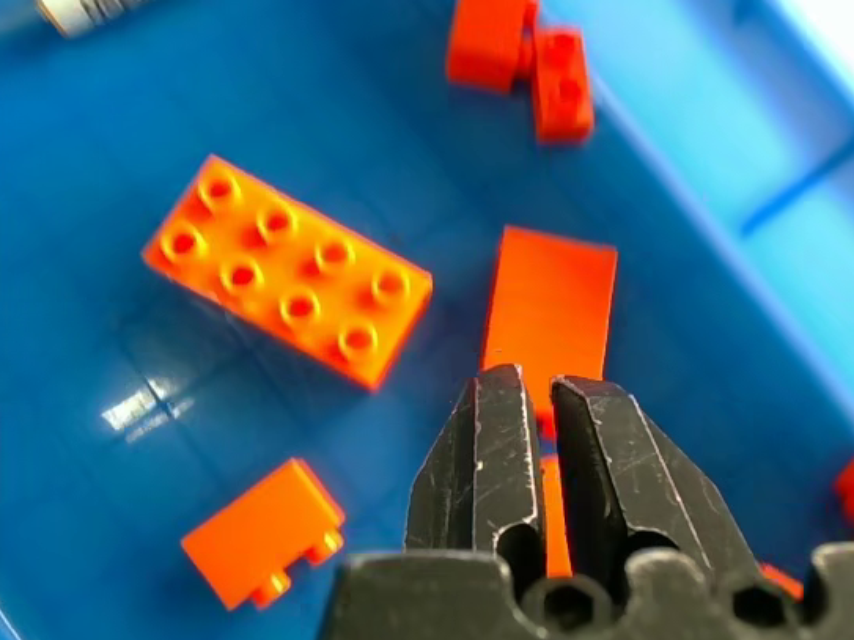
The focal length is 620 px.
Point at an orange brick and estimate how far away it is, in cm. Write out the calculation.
Location: (252, 250)
Opposite edges: (176, 207), (407, 335)
Span in pixels = √((407 - 176)² + (335 - 207)²) = 264 px
Physical span ≈ 6.1 cm
Distance = focal length × physical span / span in pixels = 620 × 6.1 / 264 = 14.3 cm
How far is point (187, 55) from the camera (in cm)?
16.9
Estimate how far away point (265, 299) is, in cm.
14.0
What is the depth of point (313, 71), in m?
0.173
